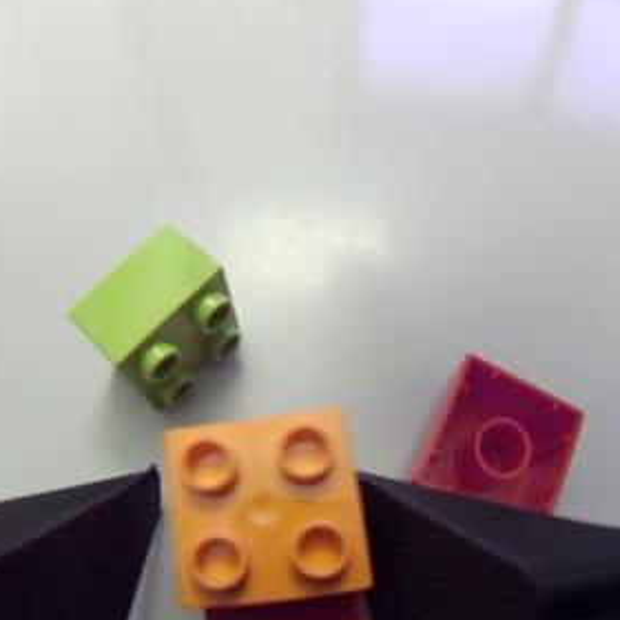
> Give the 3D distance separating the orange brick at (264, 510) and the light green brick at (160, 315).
1.9 inches
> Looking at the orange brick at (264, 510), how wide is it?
1.2 inches
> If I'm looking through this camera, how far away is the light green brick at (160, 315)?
4.1 inches
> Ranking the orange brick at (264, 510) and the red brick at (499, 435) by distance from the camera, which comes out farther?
the red brick
